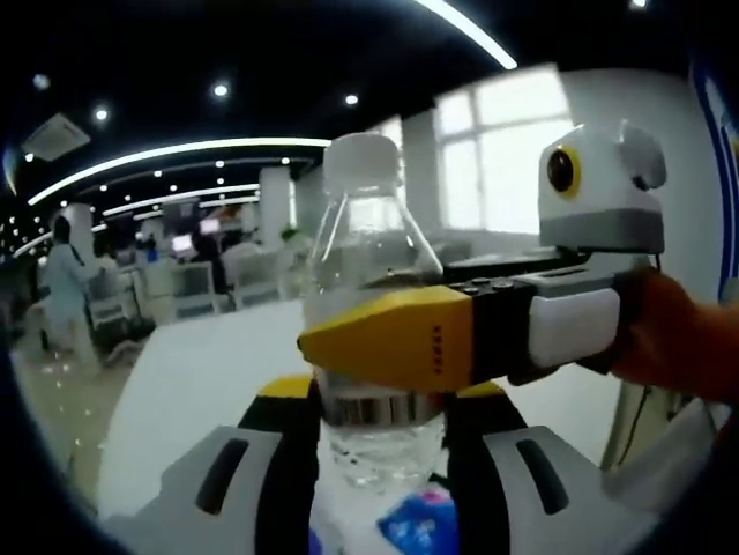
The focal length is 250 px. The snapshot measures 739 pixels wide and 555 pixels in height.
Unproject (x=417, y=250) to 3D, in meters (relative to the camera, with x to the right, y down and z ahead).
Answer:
(0.013, -0.007, 0.082)

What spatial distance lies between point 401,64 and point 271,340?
3227 millimetres

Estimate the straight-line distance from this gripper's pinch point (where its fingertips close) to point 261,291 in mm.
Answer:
2241

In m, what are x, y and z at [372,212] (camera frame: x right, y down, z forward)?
(-0.002, -0.020, 0.082)

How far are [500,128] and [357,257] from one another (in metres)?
2.81

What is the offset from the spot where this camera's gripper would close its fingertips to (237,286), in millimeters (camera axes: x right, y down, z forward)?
(-1266, 82, 1807)

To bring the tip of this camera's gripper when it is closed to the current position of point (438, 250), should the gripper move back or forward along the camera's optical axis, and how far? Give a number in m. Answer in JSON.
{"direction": "forward", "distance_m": 1.524}

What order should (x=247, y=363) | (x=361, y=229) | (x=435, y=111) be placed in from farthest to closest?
1. (x=435, y=111)
2. (x=247, y=363)
3. (x=361, y=229)

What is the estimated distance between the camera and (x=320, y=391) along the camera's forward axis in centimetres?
8.9

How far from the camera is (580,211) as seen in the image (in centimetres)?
8.4

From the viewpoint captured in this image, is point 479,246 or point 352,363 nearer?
point 352,363

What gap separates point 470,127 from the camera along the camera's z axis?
92.39 inches

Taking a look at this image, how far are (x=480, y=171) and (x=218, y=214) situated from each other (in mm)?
5346

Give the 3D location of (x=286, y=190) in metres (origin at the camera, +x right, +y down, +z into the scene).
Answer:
(-2.233, -1.962, 5.426)

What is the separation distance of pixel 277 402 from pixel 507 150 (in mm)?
2745

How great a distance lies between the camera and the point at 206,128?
2.69 meters

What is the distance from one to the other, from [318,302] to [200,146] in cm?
431.9

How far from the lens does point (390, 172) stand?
3.40 inches

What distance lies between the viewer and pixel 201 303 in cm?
174.9

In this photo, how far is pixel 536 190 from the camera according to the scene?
6.329 feet

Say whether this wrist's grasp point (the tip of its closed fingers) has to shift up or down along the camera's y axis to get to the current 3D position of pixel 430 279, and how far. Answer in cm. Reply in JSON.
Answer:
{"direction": "up", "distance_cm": 4.8}

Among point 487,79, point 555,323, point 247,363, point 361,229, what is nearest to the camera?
point 555,323

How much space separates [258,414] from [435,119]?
3393mm

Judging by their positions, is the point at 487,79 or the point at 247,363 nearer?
the point at 247,363

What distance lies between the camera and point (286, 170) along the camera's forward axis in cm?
533.2

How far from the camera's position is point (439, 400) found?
0.282 feet

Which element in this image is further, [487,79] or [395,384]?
[487,79]
